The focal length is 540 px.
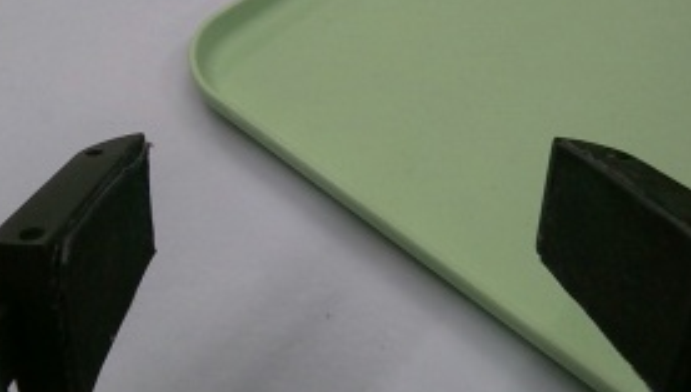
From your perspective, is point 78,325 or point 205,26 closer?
point 78,325

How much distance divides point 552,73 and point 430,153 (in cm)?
7.8

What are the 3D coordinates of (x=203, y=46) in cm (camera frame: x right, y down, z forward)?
(-5.8, -6.1, 21.4)

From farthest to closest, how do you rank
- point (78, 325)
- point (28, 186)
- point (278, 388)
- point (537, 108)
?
point (537, 108) → point (28, 186) → point (278, 388) → point (78, 325)

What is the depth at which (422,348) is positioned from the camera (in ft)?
0.56

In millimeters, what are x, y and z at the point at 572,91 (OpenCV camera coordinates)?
(97, -45, 240)

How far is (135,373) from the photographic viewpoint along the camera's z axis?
0.15m

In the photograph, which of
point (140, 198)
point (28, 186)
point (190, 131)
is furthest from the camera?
point (190, 131)

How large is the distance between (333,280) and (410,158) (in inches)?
2.29

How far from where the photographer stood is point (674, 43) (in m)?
0.27

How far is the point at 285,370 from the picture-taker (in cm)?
16.0

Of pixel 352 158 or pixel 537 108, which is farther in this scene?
pixel 537 108

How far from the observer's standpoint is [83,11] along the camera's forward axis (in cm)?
23.0

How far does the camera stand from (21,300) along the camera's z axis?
64 millimetres

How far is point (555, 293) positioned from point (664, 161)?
8.4 centimetres

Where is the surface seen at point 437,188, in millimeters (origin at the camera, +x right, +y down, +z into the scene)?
(33, -3, 201)

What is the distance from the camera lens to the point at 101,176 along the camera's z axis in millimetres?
79

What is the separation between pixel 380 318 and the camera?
0.17 m

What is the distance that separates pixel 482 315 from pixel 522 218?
0.04m

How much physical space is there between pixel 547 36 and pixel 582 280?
0.20 meters

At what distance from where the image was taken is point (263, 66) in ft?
0.73

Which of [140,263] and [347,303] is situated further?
[347,303]

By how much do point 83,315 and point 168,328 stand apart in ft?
0.31
